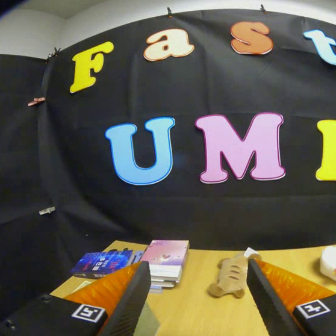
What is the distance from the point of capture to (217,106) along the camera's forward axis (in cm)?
78.0

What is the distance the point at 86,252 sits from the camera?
106.9 centimetres

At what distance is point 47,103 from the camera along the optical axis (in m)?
1.086

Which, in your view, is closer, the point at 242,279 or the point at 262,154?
the point at 242,279

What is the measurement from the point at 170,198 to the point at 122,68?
0.808 meters

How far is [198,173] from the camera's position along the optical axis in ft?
2.739

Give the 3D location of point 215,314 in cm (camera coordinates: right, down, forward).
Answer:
(11.7, 47.6, 40.3)

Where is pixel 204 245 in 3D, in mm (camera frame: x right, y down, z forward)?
(166, 423, 865)

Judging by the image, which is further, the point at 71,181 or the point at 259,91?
the point at 71,181

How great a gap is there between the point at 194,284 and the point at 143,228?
450 mm

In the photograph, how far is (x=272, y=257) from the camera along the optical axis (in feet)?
2.082

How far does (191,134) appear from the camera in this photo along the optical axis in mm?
827

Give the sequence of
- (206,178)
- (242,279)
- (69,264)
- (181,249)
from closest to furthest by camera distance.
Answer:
(242,279)
(181,249)
(206,178)
(69,264)

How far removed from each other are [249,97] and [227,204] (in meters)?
0.538

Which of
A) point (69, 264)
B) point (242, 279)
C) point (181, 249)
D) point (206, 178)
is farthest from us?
point (69, 264)

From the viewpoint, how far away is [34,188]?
99.1 cm

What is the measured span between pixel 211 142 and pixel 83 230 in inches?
37.02

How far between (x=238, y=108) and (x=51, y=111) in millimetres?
1113

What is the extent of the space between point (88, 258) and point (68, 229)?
1.402 feet

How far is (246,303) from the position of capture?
16.55 inches

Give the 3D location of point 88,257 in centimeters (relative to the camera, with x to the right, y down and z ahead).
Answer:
(-37.3, 44.2, 74.9)

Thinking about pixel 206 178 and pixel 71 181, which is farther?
pixel 71 181

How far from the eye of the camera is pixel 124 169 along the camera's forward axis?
3.086 ft
